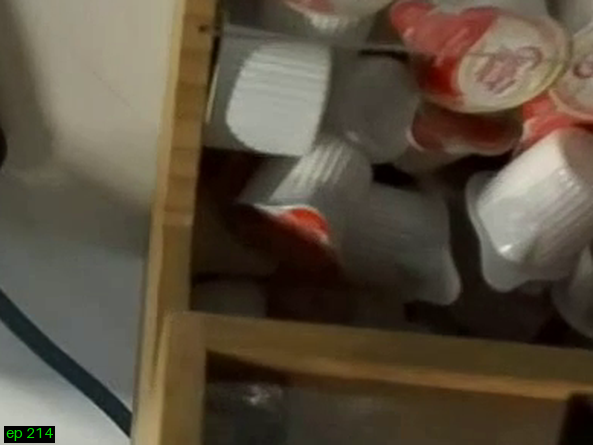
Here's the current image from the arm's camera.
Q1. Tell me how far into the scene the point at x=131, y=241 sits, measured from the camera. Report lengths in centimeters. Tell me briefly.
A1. 40.4 cm, roughly.

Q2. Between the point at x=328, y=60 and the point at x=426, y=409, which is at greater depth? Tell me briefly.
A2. the point at x=328, y=60

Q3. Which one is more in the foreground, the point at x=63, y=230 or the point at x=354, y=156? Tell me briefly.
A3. The point at x=354, y=156 is closer.

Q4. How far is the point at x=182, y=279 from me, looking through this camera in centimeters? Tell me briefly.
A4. About 25.2 cm.

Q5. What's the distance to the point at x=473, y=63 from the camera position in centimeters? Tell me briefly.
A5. 28.3 cm from the camera.

